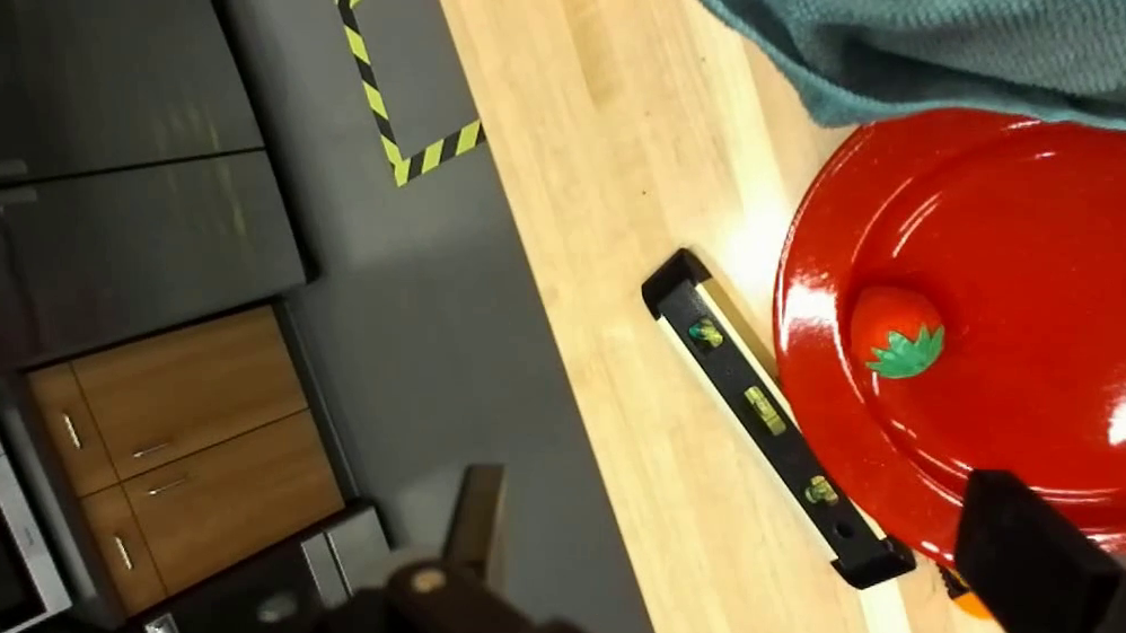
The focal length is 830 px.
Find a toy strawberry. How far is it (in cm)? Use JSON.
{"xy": [897, 328], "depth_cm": 39.8}
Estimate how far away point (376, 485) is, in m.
2.626
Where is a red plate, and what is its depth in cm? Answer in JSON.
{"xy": [1079, 282], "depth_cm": 37.6}
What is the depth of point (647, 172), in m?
0.502
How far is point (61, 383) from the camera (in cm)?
210.3
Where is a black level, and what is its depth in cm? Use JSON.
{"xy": [773, 418], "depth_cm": 48.1}
